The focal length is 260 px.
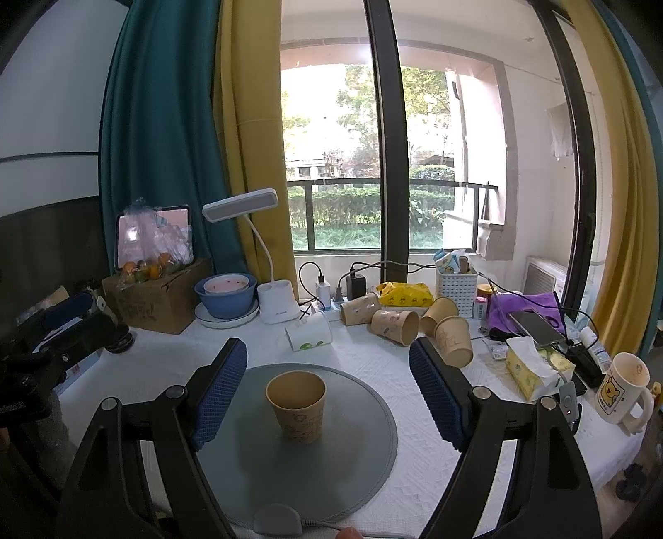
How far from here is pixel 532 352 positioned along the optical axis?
309 millimetres

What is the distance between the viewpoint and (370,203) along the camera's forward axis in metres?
2.073

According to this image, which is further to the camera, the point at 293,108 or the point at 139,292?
the point at 293,108

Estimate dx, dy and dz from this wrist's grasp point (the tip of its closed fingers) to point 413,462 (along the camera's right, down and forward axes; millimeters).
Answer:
(105, 199, 109)

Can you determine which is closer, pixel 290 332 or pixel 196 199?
pixel 290 332

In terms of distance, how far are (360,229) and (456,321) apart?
179.9 cm

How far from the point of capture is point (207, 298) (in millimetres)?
556

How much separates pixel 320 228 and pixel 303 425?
2.005m

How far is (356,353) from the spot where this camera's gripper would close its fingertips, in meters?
0.381

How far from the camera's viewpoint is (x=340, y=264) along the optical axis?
2.264 metres

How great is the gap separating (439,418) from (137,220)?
783mm

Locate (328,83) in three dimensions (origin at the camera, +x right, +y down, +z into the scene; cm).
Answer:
(0.4, -136.4, 150.2)

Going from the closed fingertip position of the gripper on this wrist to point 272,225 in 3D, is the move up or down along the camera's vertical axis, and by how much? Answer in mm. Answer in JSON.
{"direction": "up", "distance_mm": 150}

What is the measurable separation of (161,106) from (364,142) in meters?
1.512

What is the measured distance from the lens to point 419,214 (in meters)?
2.256

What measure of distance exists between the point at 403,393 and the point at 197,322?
1.706ft

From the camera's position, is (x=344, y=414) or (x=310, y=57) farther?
(x=310, y=57)

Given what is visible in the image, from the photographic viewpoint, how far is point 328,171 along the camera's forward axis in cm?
193.9

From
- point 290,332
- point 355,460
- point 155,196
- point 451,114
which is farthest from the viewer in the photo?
point 451,114

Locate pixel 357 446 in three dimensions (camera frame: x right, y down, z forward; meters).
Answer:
(0.038, 0.225, 0.271)

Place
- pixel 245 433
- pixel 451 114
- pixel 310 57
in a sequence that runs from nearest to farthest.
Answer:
pixel 245 433 → pixel 310 57 → pixel 451 114

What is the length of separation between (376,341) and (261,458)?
1.106ft

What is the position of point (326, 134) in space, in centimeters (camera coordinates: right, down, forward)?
(-0.8, -102.9, 172.8)

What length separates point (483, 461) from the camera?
45mm

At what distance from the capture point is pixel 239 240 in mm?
646

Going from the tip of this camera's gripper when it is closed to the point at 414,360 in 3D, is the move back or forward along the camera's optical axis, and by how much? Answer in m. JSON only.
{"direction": "back", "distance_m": 0.019}

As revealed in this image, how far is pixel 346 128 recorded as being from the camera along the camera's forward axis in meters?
1.686
